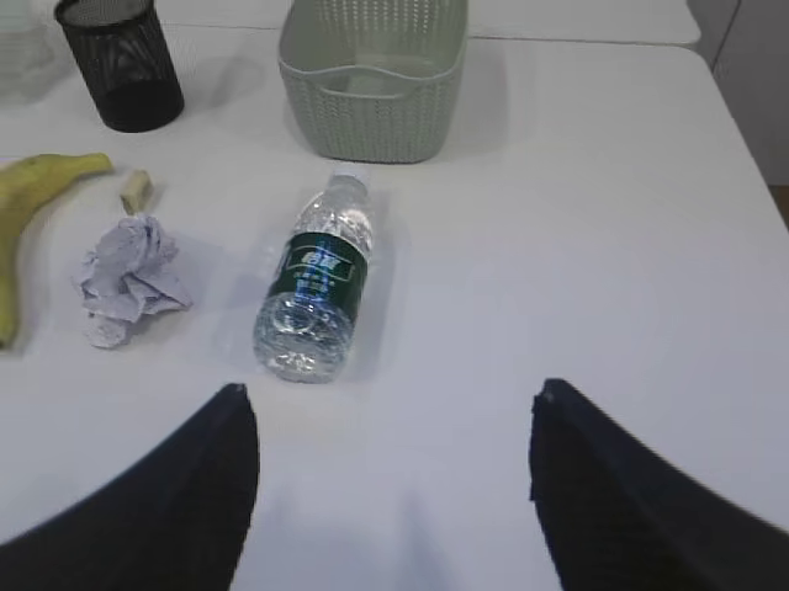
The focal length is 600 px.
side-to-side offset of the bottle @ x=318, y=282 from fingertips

left 4.1 cm

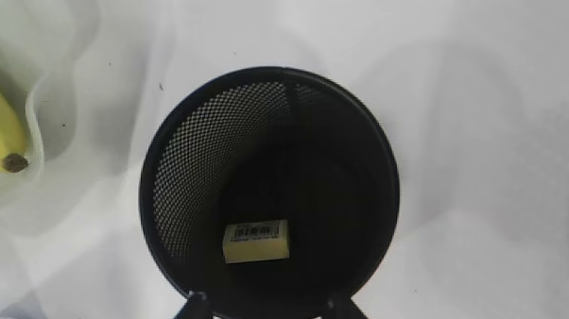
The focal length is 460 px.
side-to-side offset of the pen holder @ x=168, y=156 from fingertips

left 3.1 cm

